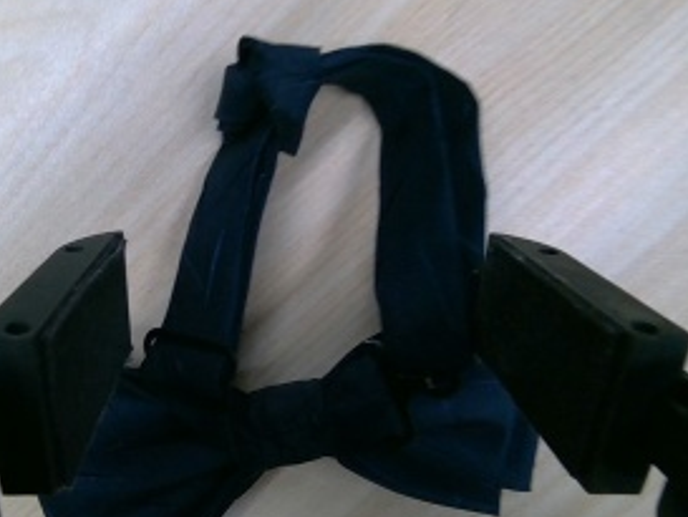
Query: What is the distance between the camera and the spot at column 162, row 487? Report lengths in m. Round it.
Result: That's 0.11m.
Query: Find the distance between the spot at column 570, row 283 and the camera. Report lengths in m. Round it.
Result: Roughly 0.09m.
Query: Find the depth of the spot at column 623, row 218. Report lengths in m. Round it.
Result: The spot at column 623, row 218 sits about 0.14m away.
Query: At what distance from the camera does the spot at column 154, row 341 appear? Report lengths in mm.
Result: Estimated at 109mm.
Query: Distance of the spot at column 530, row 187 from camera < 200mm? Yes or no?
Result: yes
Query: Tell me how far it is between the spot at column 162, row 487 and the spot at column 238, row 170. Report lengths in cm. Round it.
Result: approx 7cm
